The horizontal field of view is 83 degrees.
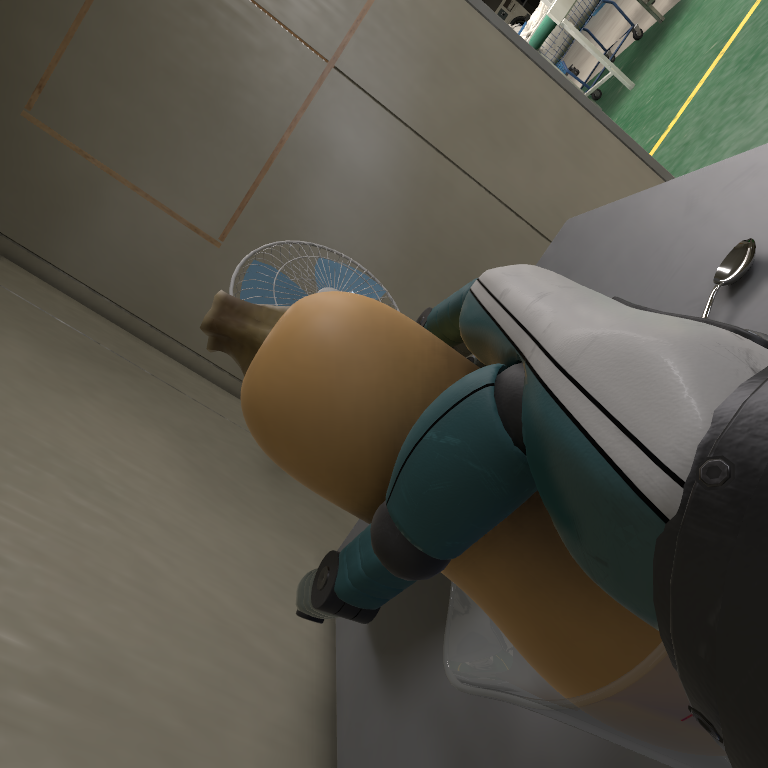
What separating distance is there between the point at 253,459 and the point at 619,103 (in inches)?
158.82

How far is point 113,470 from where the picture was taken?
2.180 feet

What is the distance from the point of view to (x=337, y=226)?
1.29 meters

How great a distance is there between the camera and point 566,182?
1.35 metres

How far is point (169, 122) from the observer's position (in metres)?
1.20

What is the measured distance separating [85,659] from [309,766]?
0.24 metres

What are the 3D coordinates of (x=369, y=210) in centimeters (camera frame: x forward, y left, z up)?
(129.8, 4.4, 52.1)

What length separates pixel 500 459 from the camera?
0.09m

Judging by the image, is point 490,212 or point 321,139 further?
point 490,212

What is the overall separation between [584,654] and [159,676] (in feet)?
1.50

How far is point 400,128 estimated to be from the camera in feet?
4.17

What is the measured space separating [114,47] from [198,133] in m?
0.28

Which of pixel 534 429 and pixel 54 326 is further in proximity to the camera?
pixel 54 326

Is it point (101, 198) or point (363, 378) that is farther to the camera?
point (101, 198)

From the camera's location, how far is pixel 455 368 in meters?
0.13

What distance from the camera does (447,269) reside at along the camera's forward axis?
4.446ft

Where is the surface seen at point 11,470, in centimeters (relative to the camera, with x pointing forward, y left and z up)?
(54.3, 46.8, -10.9)

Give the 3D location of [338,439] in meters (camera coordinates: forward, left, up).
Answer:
(0.117, 0.012, -0.015)

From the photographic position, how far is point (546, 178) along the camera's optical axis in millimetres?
1343

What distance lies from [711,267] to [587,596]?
0.39m

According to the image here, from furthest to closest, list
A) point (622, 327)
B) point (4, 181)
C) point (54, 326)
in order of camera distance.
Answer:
point (4, 181) > point (54, 326) > point (622, 327)

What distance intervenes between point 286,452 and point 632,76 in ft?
15.49

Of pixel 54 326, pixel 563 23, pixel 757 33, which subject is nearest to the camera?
pixel 54 326
